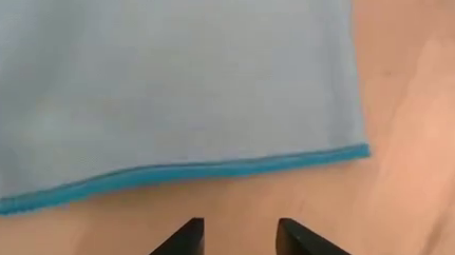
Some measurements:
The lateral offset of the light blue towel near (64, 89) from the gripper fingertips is 58 millimetres to the left.
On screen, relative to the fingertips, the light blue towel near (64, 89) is higher.
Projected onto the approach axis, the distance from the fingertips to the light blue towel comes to 20 millimetres.
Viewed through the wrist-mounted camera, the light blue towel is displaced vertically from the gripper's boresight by 43 millimetres up.
